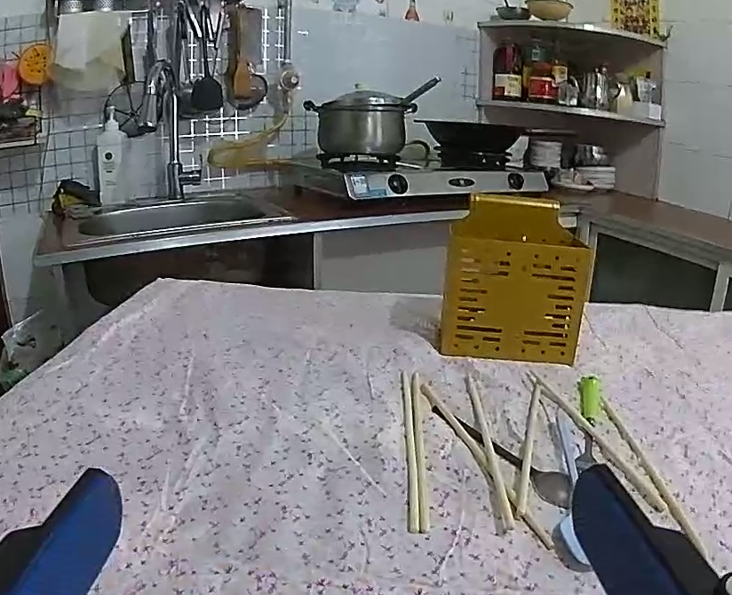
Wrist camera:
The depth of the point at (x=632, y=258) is 1.544m.
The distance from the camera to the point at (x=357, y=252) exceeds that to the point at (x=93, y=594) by 1.096m.
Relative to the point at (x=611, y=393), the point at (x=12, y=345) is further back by 0.794m.
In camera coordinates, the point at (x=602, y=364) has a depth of 0.578m.
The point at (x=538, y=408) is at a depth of 0.481m.
